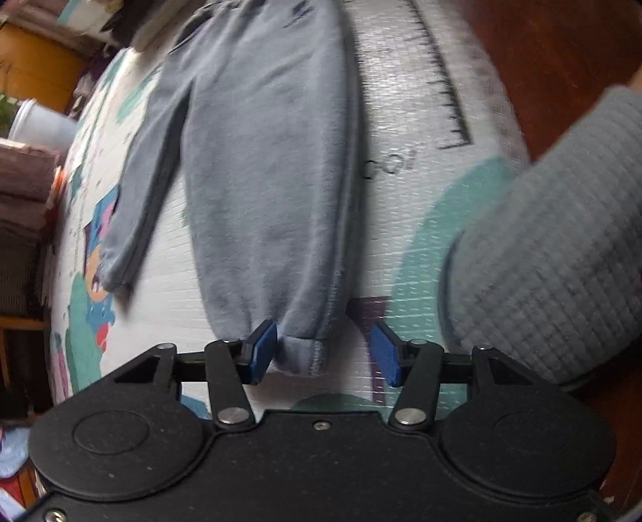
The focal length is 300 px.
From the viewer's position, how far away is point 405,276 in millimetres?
139

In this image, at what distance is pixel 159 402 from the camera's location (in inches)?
2.36

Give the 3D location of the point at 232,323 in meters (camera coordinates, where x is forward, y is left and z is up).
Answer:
(0.163, 0.051, -0.035)

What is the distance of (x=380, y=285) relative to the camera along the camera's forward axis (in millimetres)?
144

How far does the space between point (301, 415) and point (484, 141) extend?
0.467 feet

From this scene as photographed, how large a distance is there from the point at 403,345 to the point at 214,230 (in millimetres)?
134

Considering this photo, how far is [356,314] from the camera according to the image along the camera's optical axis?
0.149 metres

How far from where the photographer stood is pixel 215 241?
17.8cm

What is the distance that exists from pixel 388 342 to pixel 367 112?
12.3cm

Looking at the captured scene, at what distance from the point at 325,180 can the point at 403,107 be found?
63 mm

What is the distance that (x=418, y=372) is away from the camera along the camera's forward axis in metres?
0.081

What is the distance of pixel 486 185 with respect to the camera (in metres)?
0.123

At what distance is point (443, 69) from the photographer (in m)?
0.135

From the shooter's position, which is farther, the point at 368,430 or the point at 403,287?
the point at 403,287

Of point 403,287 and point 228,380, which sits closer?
point 228,380

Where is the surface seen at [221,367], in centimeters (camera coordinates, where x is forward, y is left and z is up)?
(8.3, 3.0, -3.2)

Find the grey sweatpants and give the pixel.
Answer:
(265, 168)

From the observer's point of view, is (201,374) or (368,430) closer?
(368,430)

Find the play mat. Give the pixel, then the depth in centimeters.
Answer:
[405,120], 14.4 centimeters

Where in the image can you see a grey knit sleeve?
[554,249]
